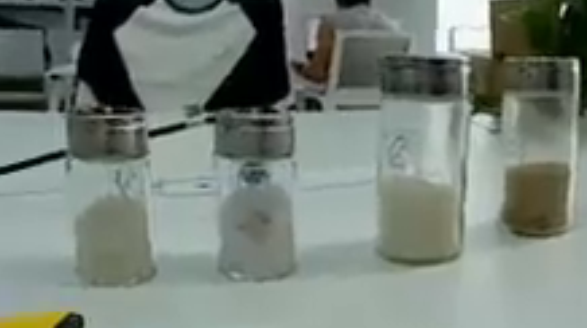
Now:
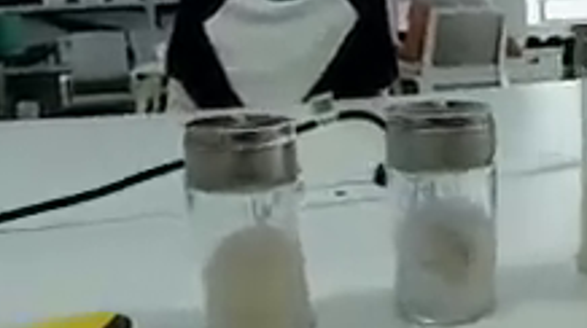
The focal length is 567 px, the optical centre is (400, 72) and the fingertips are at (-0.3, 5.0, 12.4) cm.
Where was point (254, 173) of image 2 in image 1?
[114, 149]
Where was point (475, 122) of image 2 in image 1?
[282, 123]
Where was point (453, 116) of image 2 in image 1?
[268, 120]
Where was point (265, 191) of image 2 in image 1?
[121, 163]
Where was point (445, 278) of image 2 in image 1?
[253, 240]
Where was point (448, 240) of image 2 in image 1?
[254, 211]
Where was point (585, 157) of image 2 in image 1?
[381, 162]
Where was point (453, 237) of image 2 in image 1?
[259, 210]
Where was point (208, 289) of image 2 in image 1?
[78, 238]
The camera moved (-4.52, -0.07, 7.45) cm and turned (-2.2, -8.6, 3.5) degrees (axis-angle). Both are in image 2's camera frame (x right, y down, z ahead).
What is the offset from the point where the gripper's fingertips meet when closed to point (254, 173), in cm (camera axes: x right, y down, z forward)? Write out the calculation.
Match in image 1: (114, 149)
Lens distortion: too large to triangulate
Depth by eye ≈ 19.0 cm
Right of the camera ≈ -5.1 cm
Down from the camera ≈ 3.5 cm
Offset = (right, down, depth) - fingertips = (-5.1, 3.5, 19.0) - (-0.3, 5.0, 12.4) = (-4.8, -1.5, 6.6) cm
Is that point where the fingertips would close? no
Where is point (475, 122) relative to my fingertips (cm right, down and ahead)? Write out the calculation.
Match in image 1: (282, 123)
Lens distortion: small
Without the rotation = (282, 123) rotated by (2.2, 8.6, -3.5) degrees = (371, 105)
Disparity in x = 371 - 475 = -104 px
Pixels from centre = 371 - 400 = -29 px
Depth = (focal length * move right - pixels from centre * move ahead) / disparity = (567 * (-4.52) - (-29) * 7.45) / (-104) = (-2562.84 - (-216.05)) / (-104) = -2346.79 / (-104) = 22.6 cm
Right of the camera = (x - centre x) * depth / focal length = (475 - 400) * 22.6 / 567 = 3.0 cm
Down from the camera = (y - centre y) * depth / focal length = (122 - 72) * 22.6 / 567 = 2.0 cm
Offset = (right, down, depth) - fingertips = (3.0, 2.0, 22.6) - (-0.3, 5.0, 12.4) = (3.3, -3.0, 10.2) cm
Is that point where the fingertips would close? no
